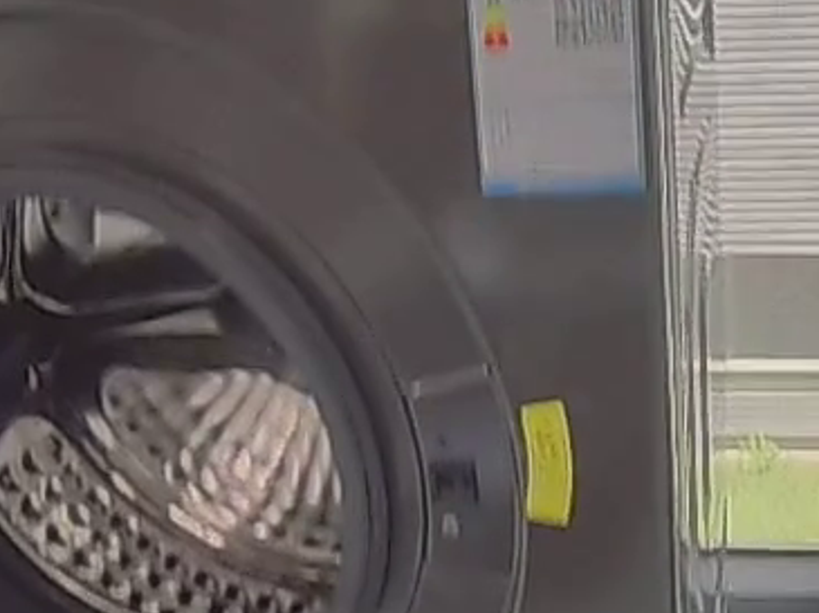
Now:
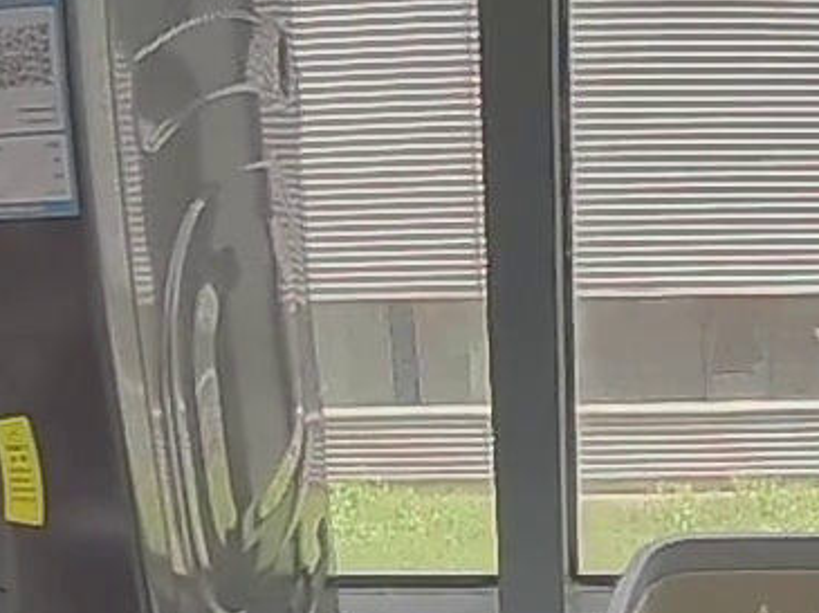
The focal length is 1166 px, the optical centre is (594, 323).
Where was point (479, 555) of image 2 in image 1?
[817, 526]
